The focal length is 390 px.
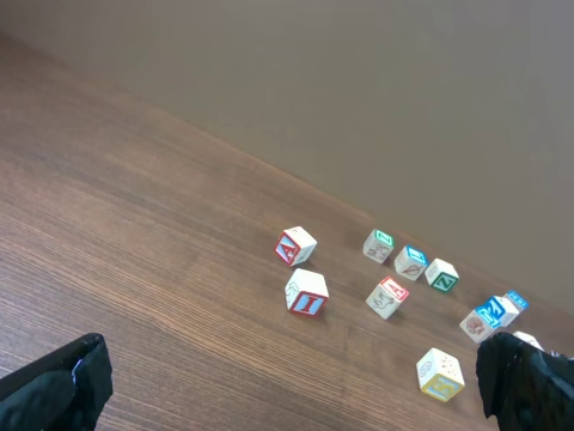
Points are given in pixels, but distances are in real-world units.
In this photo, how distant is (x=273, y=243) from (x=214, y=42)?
1.037 feet

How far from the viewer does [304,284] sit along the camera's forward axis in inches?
14.11

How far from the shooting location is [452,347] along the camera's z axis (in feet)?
1.409

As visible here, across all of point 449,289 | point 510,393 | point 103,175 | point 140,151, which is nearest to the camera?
point 510,393

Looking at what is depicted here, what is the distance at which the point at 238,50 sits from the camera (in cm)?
56.1

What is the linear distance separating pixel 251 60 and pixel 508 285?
56.0 cm

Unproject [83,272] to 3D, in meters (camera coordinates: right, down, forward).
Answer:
(-0.155, 0.043, 0.300)

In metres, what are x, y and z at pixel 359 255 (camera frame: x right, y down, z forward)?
(0.096, 0.053, 0.510)

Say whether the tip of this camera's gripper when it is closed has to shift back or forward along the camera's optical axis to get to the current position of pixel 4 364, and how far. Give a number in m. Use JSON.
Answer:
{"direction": "forward", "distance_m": 0.129}

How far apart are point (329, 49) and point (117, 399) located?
48.4 cm

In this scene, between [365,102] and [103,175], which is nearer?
[103,175]

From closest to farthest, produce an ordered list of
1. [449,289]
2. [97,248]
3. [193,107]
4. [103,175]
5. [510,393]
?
[510,393] < [97,248] < [103,175] < [449,289] < [193,107]

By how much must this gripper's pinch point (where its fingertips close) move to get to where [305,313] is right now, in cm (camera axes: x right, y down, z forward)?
(1.5, 5.8, 27.2)

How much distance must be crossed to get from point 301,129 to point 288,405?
415mm

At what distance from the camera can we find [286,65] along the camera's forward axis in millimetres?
558

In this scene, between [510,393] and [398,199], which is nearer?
[510,393]

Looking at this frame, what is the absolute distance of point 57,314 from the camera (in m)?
0.264

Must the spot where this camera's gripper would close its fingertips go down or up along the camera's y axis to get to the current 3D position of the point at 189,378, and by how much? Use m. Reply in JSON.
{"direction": "down", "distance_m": 0.077}

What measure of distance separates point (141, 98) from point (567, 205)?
681 mm

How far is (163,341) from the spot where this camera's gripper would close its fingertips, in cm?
21.4

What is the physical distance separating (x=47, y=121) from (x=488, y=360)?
0.502 metres

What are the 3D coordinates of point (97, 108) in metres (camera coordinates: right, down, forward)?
(-0.253, -0.143, 0.528)

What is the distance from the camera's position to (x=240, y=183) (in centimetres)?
52.9

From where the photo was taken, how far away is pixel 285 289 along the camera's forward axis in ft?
1.269

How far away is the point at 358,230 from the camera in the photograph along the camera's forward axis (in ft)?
1.868

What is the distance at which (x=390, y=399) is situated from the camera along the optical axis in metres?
0.327

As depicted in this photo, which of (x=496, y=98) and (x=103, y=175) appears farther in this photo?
(x=496, y=98)
